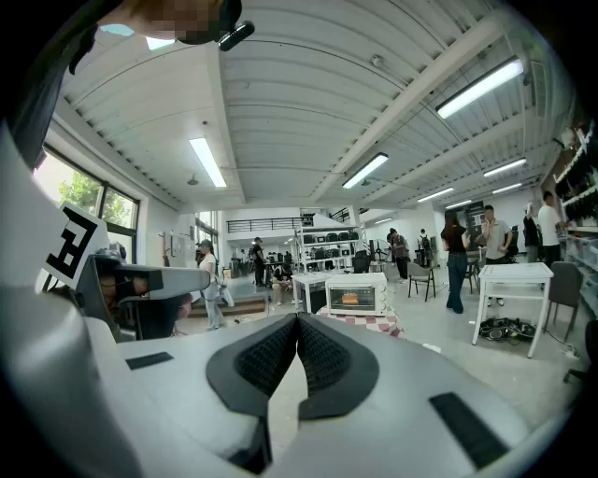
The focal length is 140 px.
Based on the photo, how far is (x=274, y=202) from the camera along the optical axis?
3.851m

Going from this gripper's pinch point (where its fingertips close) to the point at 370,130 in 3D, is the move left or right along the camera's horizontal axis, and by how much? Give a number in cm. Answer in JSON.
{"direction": "right", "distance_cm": 103.2}

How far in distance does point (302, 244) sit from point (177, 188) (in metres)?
3.252

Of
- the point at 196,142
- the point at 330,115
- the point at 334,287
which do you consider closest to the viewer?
the point at 334,287

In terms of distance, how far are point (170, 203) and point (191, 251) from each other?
1682 millimetres

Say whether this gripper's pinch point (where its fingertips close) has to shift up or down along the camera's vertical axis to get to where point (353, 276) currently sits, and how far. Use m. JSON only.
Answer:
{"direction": "down", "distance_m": 0.221}

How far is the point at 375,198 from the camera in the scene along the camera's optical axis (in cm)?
409.1

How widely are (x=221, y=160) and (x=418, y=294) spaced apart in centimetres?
486.0

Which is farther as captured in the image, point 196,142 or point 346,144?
point 346,144

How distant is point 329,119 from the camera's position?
150.2 centimetres

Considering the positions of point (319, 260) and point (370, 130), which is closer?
point (370, 130)

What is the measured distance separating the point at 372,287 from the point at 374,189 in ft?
13.126

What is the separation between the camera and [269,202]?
380.8 centimetres

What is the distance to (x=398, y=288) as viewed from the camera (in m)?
3.355

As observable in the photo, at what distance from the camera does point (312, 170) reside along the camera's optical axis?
2.691 m

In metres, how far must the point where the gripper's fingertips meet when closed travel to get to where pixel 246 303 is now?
3.469

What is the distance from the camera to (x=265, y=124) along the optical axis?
149.4 cm

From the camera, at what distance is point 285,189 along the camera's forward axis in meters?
3.509

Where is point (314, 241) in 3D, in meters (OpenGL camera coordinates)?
(0.383, 0.027, -3.590)

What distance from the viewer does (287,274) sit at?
12.036ft

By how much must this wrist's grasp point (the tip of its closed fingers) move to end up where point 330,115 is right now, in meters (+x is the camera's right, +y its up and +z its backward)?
(0.405, 1.700, -1.318)

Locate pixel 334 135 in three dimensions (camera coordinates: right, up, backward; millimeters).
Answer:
(539, 1625, -1800)

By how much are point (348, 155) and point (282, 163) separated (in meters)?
1.217

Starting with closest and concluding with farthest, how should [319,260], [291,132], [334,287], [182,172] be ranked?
[334,287]
[291,132]
[182,172]
[319,260]

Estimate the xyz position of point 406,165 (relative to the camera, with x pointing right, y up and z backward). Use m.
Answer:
(2.472, 1.771, -2.526)

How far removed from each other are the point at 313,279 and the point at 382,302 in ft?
5.578

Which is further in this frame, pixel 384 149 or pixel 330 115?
pixel 384 149
